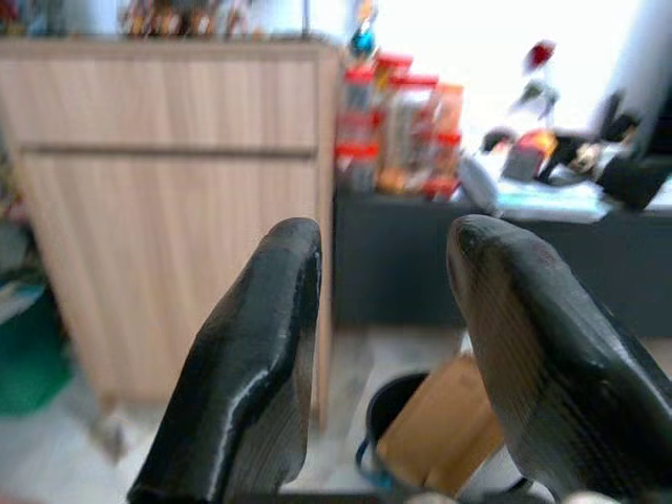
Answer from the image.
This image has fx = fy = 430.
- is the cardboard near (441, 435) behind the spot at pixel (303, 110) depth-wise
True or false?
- True.
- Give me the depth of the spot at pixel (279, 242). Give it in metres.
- Around 0.079 m.
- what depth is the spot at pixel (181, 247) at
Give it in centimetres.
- Around 83.2 cm.
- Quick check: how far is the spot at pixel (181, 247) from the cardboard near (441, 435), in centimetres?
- Around 63.7 cm.
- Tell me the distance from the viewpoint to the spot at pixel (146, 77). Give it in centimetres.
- Around 68.8 cm.
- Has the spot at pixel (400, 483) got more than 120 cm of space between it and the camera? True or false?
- False.
